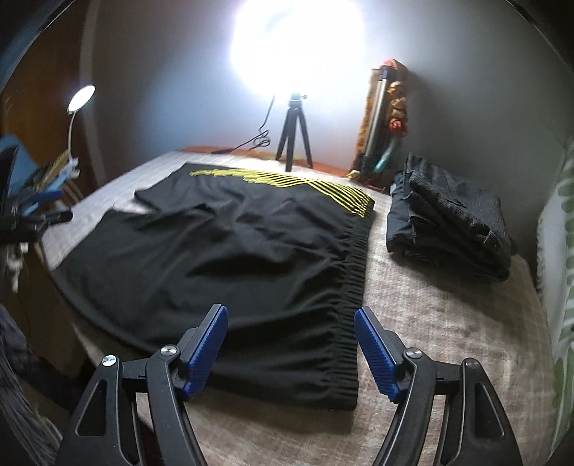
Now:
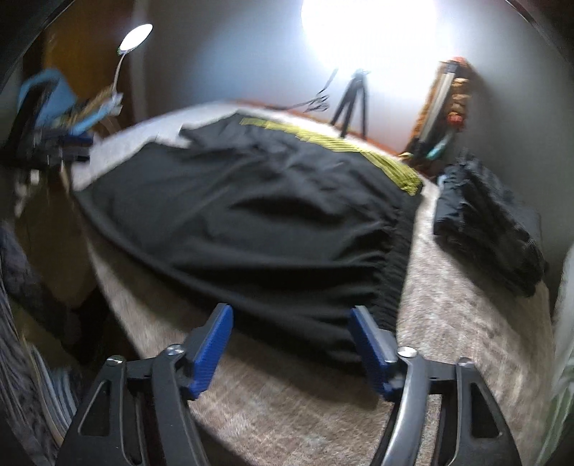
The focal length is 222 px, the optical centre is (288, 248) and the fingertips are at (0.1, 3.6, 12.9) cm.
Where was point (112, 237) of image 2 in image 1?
[92, 319]
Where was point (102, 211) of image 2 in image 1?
[79, 292]
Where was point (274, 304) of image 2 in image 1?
[240, 360]
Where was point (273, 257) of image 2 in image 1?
[232, 318]
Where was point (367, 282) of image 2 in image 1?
[323, 323]
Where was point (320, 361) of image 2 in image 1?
[288, 403]
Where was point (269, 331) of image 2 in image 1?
[239, 385]
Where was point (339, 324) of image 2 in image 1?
[300, 368]
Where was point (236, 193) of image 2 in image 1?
[192, 258]
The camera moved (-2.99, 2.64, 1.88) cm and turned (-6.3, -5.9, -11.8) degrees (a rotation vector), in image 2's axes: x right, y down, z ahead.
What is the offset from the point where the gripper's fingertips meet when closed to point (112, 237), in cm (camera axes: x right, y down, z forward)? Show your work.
Match in image 1: (92, 319)
Lens distortion: too large to triangulate
Depth ≈ 18.0 cm
Right of the camera ≈ -18.7 cm
Down from the camera ≈ -1.1 cm
From the fingertips = (right, down, depth) − fingertips = (-18.7, -1.1, 18.0) − (0.1, 3.6, 12.9) = (-18.8, -4.7, 5.1) cm
Is that point where the fingertips would close? no
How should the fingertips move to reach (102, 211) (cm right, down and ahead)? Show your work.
Match in image 1: (79, 292)
Lens distortion: too large to triangulate
Depth ≈ 20.8 cm
Right of the camera ≈ -24.0 cm
Down from the camera ≈ -4.8 cm
From the fingertips = (right, down, depth) − fingertips = (-24.0, -4.8, 20.8) − (0.1, 3.6, 12.9) = (-24.1, -8.4, 7.9) cm
Is that point where the fingertips would close? no
